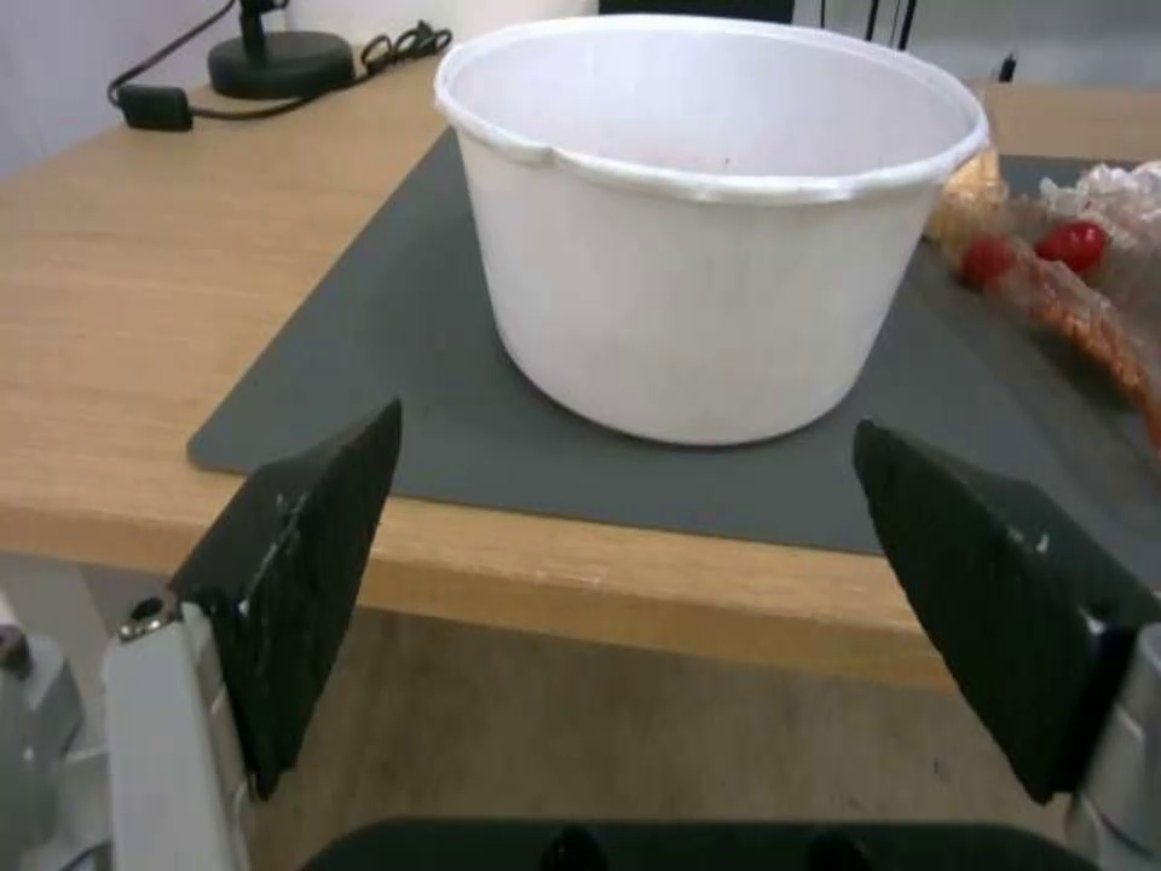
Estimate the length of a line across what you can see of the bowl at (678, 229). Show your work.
Real size ≈ 17.0 cm
Edge pixels: (474, 222), (918, 239)
Size in pixels = √((918 − 474)² + (239 − 222)²) = 444 px
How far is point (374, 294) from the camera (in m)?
0.322
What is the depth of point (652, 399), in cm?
22.9
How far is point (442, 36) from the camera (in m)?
0.741
